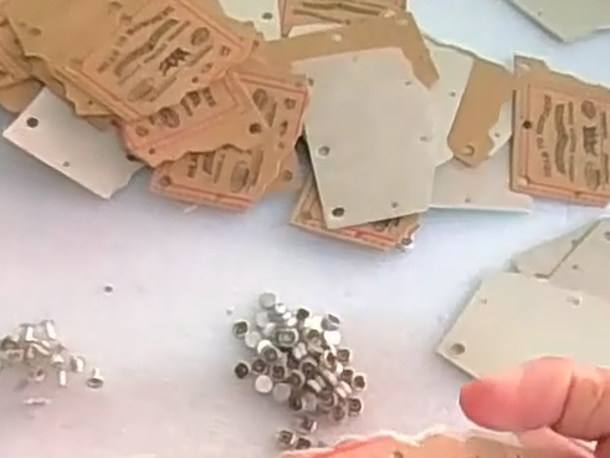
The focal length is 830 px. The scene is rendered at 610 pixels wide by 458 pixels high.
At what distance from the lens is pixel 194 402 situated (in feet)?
0.98

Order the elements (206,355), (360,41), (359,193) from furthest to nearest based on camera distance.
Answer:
1. (360,41)
2. (359,193)
3. (206,355)

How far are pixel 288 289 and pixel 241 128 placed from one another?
75 millimetres

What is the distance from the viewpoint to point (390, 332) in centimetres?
31.4

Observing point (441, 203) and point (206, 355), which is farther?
point (441, 203)

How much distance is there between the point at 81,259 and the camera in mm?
333

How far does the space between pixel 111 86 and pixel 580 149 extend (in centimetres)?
20.6

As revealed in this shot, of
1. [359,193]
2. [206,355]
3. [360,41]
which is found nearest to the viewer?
[206,355]

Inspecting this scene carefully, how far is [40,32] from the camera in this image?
364 mm

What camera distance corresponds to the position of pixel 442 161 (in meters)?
0.35

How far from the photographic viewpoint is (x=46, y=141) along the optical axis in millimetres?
350

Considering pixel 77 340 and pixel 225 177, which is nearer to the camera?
pixel 77 340

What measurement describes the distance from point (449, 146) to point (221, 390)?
14.1 centimetres

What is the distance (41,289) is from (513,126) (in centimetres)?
21.1

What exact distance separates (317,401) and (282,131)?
0.393 ft

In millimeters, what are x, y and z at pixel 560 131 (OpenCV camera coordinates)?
(115, -44, 369)

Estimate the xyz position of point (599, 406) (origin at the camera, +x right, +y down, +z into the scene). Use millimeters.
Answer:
(70, 42, 196)

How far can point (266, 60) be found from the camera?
1.205 ft

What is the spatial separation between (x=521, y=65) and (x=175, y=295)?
196 millimetres

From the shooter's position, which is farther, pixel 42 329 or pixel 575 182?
pixel 575 182

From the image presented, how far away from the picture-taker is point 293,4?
0.41 m

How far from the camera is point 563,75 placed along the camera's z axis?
388 mm

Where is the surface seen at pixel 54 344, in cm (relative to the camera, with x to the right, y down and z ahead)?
(-9.2, 4.2, 30.9)
